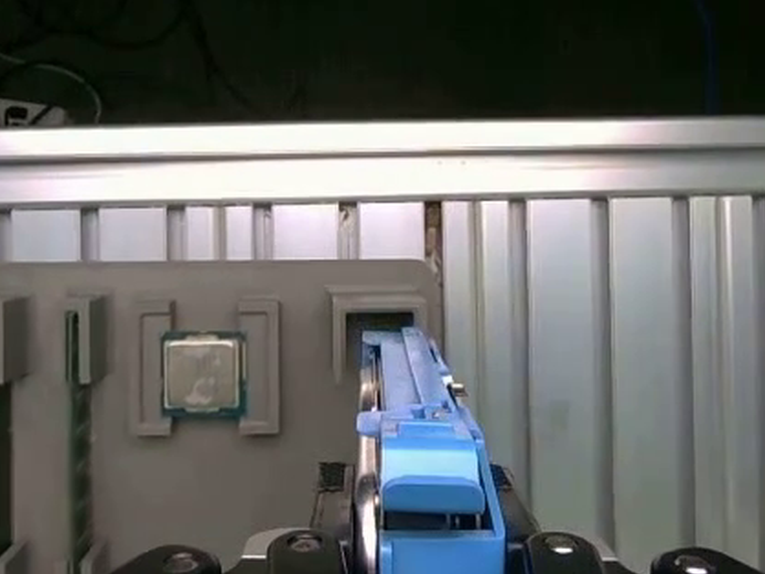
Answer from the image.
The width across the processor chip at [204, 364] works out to 3.4 centimeters.
